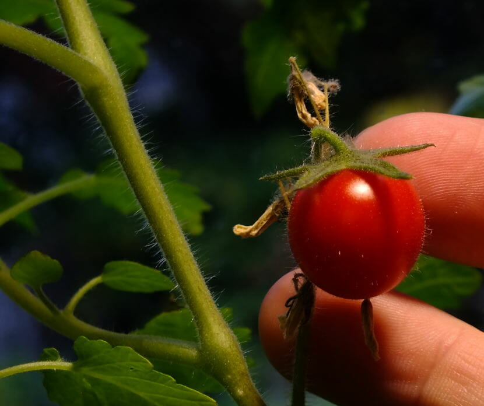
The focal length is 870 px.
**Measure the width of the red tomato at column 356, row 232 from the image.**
Around 0.018m

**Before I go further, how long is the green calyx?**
Around 0.024m

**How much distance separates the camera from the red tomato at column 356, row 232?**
Around 0.116m

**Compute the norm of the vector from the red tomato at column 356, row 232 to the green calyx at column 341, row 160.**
Around 0.010m

